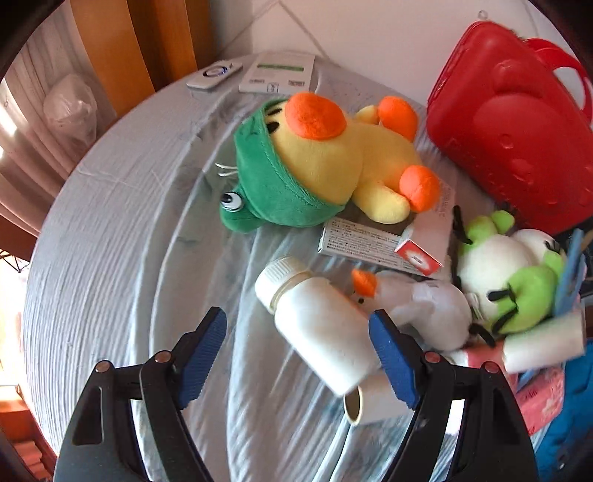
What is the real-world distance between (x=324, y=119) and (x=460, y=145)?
0.219 meters

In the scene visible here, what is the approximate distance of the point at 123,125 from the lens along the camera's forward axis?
24.4 centimetres

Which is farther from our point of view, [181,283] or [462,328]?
[181,283]

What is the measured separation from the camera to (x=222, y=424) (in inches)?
5.81

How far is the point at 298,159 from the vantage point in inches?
5.22

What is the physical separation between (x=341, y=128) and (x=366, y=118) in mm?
69

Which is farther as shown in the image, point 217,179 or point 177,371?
point 217,179

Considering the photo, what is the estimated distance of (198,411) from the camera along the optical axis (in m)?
0.150

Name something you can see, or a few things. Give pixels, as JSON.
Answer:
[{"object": "round tabletop", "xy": [92, 230]}, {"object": "curtain", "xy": [25, 122]}]

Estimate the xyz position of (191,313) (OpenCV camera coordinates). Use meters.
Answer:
(-0.089, 0.053, 0.176)

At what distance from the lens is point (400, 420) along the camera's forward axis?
15.2 centimetres

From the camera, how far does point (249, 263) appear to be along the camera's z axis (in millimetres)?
193

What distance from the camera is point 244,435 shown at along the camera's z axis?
0.145 meters

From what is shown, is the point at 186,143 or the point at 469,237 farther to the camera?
the point at 186,143

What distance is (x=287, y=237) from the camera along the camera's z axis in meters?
0.201

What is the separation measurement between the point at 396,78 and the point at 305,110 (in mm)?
323

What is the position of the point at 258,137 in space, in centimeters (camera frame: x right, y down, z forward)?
(-2.4, -7.6, 13.7)

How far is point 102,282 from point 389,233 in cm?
28.9
